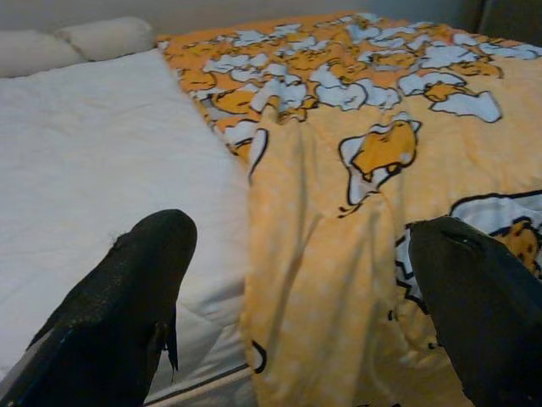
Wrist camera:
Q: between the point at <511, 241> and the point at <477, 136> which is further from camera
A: point at <477, 136>
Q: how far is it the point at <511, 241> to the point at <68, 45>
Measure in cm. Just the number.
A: 134.3
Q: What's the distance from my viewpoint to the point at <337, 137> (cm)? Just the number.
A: 56.6
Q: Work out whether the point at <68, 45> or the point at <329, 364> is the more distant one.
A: point at <68, 45>
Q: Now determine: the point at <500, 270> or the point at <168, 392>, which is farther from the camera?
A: point at <168, 392>
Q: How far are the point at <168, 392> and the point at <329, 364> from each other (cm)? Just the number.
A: 17.7
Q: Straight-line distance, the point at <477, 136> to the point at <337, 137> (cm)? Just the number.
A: 21.3
